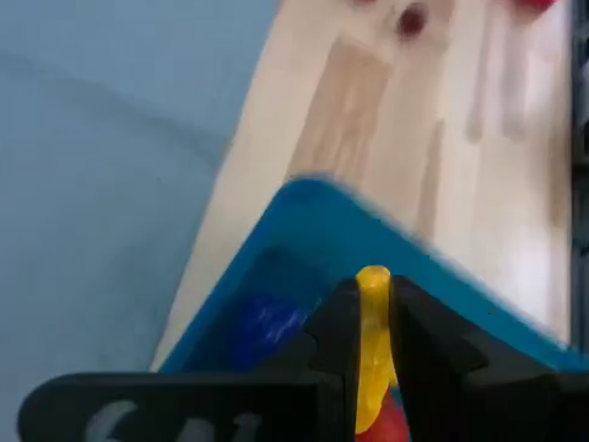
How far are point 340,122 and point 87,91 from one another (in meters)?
0.143

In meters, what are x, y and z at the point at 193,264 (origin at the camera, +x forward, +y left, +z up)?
(0.203, 0.049, -0.022)

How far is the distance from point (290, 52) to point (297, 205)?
0.145m

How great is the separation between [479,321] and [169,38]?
22.8 cm

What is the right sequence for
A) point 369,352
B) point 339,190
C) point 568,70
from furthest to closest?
point 568,70
point 339,190
point 369,352

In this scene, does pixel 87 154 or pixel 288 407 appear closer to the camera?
pixel 288 407

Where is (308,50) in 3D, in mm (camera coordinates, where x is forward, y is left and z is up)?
(270, -10, 115)

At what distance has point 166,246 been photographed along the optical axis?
201 millimetres

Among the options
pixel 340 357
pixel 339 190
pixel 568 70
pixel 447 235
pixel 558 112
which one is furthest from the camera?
pixel 568 70

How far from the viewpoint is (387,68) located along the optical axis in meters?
0.291

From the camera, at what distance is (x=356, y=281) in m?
0.101

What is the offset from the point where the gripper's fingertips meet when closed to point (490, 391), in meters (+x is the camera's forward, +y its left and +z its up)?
(-0.061, -0.003, -0.001)

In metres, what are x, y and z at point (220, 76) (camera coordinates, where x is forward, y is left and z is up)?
(0.241, 0.043, 0.085)

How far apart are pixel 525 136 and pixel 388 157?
0.149 meters

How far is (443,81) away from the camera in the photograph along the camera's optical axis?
307 millimetres

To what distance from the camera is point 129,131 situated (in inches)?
8.36

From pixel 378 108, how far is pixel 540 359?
0.185 m

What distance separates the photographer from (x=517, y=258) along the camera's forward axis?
0.908ft

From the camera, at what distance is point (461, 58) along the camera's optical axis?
12.77 inches

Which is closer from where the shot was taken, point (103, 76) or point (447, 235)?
point (103, 76)

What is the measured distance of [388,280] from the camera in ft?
0.324

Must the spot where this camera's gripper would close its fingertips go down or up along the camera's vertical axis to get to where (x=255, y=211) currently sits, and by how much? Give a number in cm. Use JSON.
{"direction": "up", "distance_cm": 2.5}

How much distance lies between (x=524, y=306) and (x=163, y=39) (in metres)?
0.290

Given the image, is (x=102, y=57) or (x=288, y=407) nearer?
(x=288, y=407)

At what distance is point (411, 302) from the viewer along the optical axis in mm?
84

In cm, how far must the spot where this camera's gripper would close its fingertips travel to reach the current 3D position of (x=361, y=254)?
7.0

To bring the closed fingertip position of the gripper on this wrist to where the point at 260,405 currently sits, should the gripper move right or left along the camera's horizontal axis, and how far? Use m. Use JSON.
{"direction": "left", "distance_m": 0.024}
